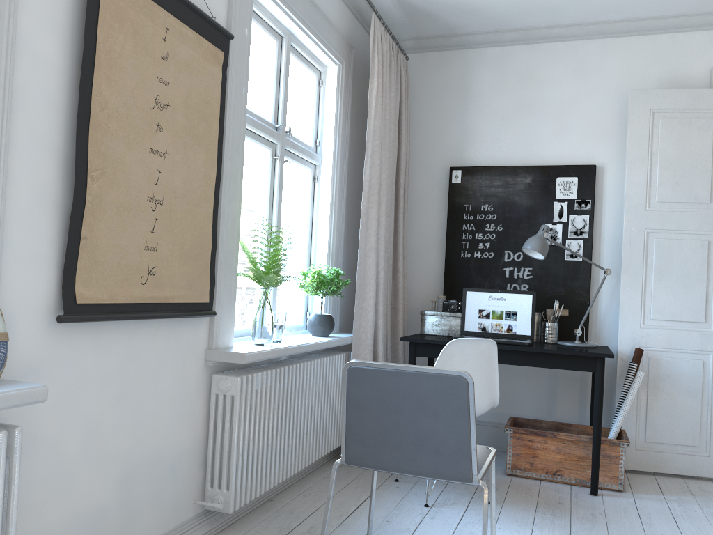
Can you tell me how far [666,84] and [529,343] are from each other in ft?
6.31

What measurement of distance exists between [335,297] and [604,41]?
2422 millimetres

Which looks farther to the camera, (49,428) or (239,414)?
(239,414)

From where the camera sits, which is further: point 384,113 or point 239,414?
point 384,113

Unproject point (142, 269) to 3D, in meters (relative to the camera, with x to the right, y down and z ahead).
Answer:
(-0.71, -0.03, 2.05)

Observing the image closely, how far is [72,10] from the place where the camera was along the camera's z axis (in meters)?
1.76

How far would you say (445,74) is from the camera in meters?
4.37

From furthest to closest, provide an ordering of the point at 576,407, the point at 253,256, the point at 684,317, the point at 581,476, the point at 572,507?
the point at 576,407, the point at 684,317, the point at 581,476, the point at 572,507, the point at 253,256

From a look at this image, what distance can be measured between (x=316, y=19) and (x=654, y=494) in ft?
10.3

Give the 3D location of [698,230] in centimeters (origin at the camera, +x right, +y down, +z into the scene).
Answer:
(206, -29, 372)

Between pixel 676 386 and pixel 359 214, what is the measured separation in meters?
2.23

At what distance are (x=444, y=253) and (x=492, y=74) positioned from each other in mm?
1281

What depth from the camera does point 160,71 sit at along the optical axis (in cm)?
207

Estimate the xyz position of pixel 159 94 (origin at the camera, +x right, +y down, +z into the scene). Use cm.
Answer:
(-66, -62, 207)

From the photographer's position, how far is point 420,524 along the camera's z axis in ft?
8.98

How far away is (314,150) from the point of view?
144 inches

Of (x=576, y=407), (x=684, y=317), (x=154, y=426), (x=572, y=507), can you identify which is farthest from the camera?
(x=576, y=407)

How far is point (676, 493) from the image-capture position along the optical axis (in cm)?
339

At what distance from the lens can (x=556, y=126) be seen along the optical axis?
4.11 metres

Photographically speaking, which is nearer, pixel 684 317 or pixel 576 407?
pixel 684 317

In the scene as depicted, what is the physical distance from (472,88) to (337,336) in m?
2.06

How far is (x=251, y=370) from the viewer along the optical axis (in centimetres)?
268

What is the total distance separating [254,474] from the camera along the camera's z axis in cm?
261
